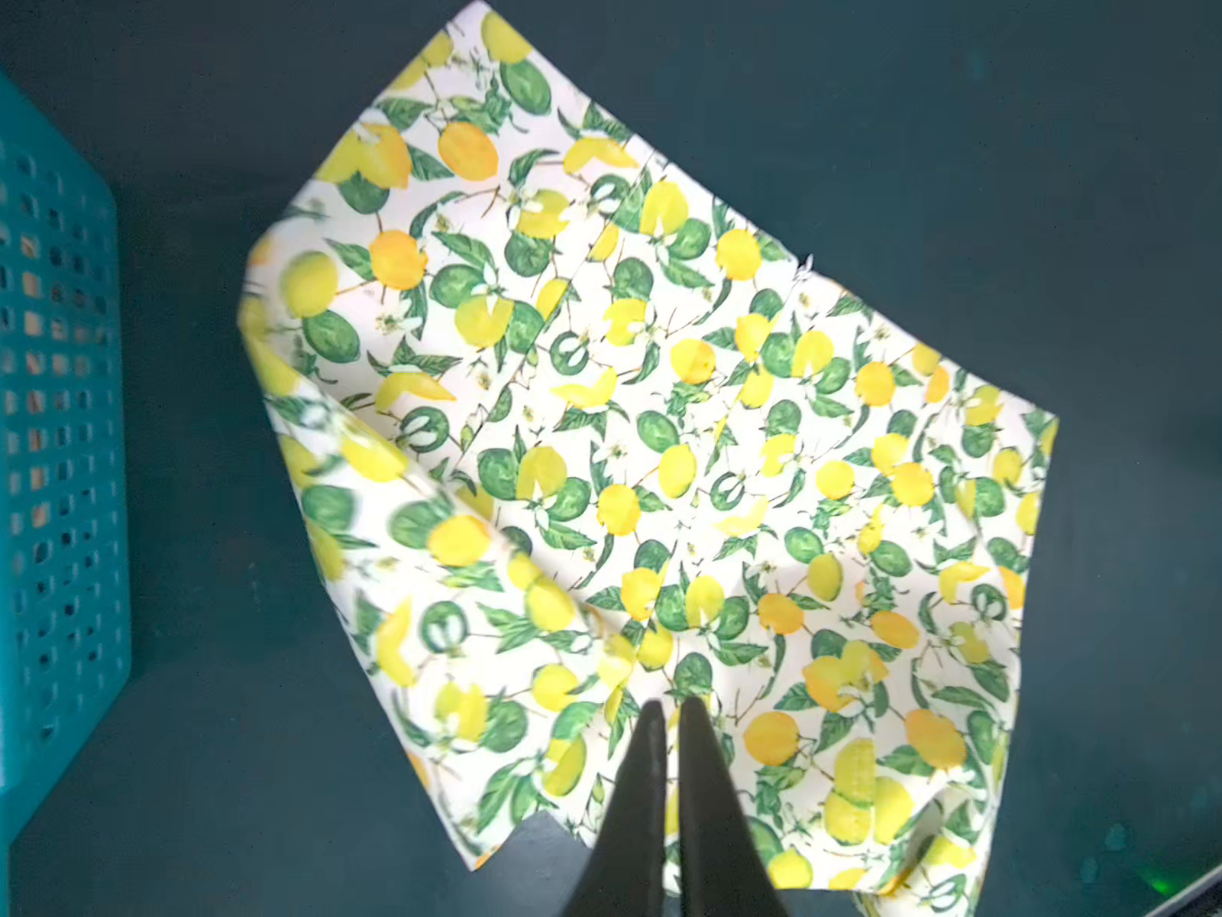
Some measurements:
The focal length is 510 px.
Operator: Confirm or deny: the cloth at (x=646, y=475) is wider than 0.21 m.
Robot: Yes.
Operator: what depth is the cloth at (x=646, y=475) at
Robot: Approx. 25.1 cm.
